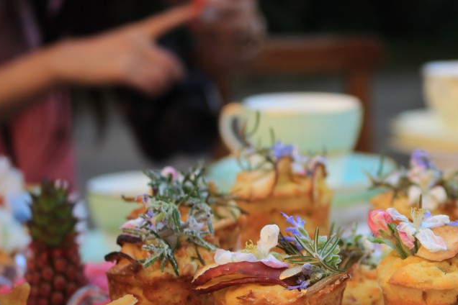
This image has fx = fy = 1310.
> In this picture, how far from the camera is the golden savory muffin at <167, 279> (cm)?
Roughly 70.0 centimeters.
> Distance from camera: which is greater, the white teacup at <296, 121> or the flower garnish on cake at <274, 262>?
That's the white teacup.
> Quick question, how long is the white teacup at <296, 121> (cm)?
close to 11.6 centimeters
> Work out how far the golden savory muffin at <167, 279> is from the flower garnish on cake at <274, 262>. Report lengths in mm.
About 73 millimeters, straight-line.
